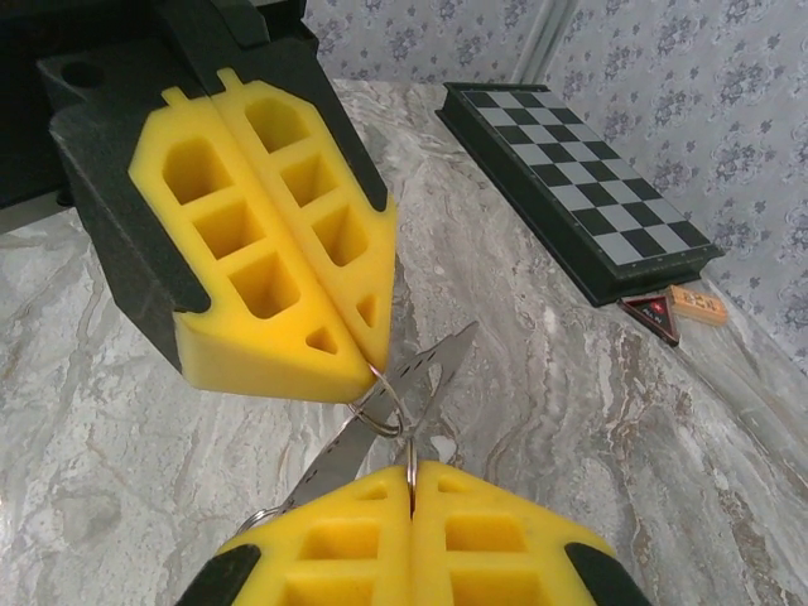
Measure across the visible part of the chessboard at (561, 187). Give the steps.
Actual size ≈ 36.8 cm
Edge pixels: (452, 84), (666, 286)
Size in pixels = √((666 - 452)² + (286 - 84)²) = 294 px
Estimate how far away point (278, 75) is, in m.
0.098
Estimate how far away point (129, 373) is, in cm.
33.1
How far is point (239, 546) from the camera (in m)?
0.064
